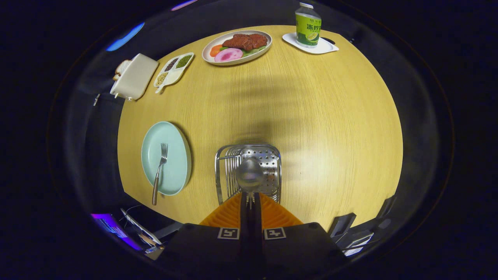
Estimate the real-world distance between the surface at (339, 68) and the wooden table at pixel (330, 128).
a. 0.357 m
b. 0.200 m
b
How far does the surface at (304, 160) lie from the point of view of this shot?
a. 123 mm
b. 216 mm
b
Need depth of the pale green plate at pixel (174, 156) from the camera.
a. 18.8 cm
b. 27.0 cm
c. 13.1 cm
b
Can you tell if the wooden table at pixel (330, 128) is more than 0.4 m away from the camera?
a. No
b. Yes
a
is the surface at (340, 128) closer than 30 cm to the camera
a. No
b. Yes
b
